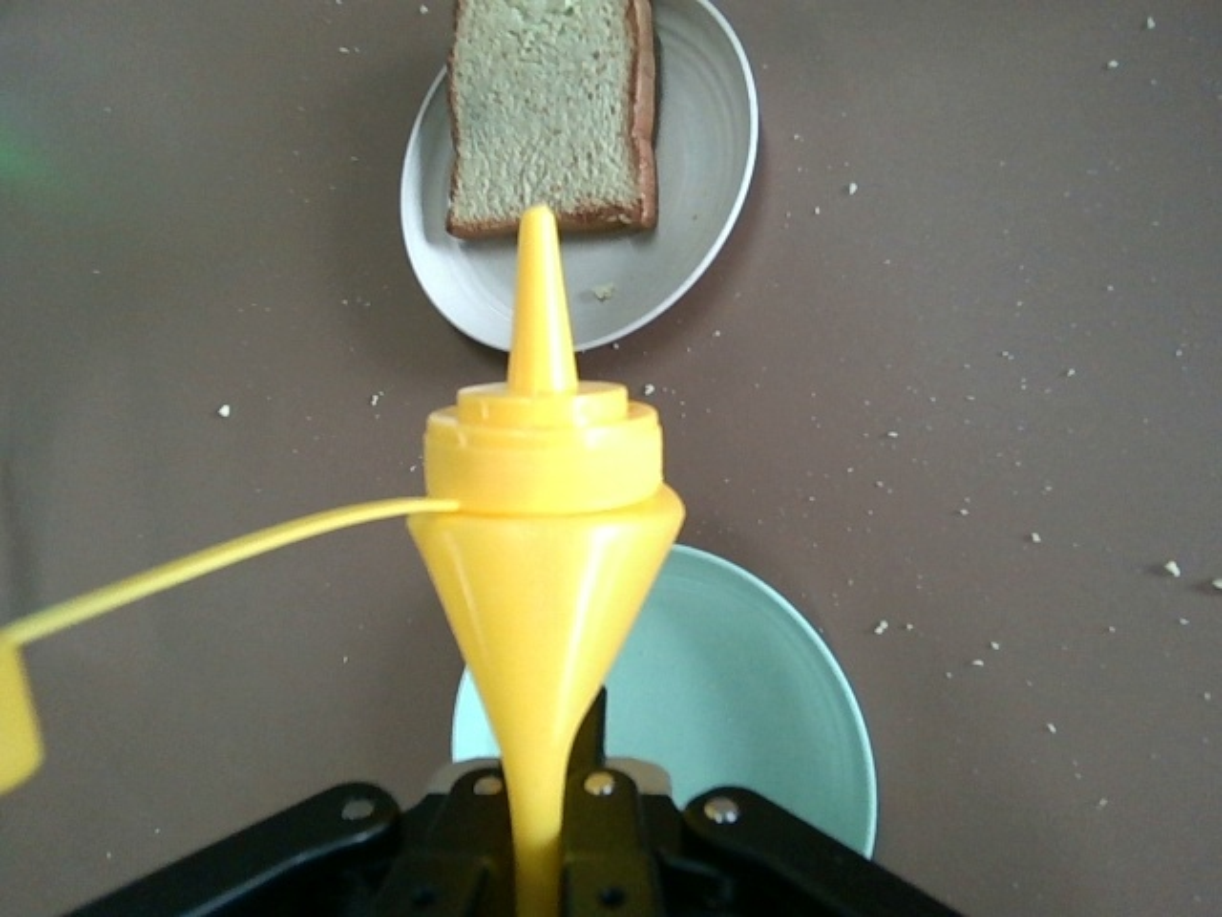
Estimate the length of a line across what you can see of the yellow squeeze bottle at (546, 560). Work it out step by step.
Real span ≈ 4.0 cm
Edge pixels: (437, 592), (680, 523)
Span in the image = √((680 - 437)² + (592 - 523)²) = 253 px
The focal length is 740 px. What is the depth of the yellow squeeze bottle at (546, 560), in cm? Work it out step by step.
Distance from the camera = focal length · real span / span in the image = 740 · 4.0 / 253 = 11.7 cm
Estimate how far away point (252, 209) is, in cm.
48.9
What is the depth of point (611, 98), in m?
0.350
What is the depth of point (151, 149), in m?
0.537
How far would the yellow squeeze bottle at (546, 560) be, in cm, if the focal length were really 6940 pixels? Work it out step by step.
Distance from the camera = focal length · real span / span in the image = 6940 · 4.0 / 253 = 109.7 cm
